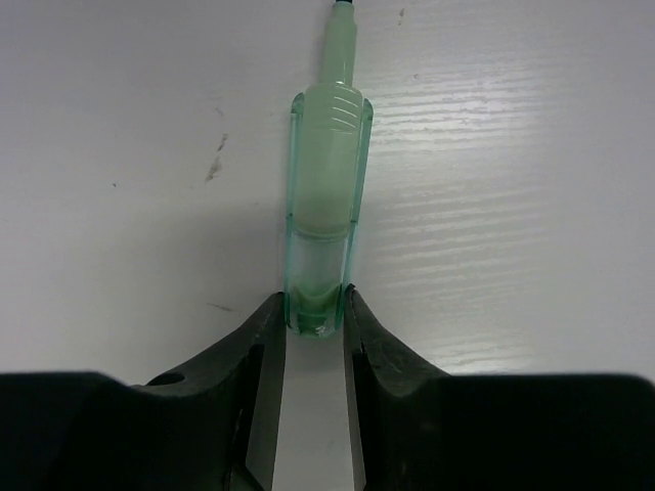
Camera-to-pixel column 470, row 84 range?
Options: 9.1 cm | 20.1 cm | 13.6 cm | 29.8 cm
Answer: 13.6 cm
Camera-to-pixel column 396, row 221 range?
Options: 7.8 cm | 4.3 cm | 2.4 cm | 14.3 cm
Answer: 14.3 cm
Camera-to-pixel column 49, row 21 range?
Options: 13.3 cm | 32.0 cm | 20.6 cm | 8.5 cm
Answer: 13.3 cm
Camera-to-pixel column 349, row 84 range?
Options: 13.3 cm | 7.6 cm | 23.0 cm | 39.8 cm
Answer: 13.3 cm
Camera-to-pixel column 538, row 84 range?
Options: 1.4 cm | 13.6 cm | 3.0 cm | 6.4 cm
Answer: 13.6 cm
Camera-to-pixel column 404, row 236 range?
Options: 25.2 cm | 8.2 cm | 14.3 cm
Answer: 14.3 cm
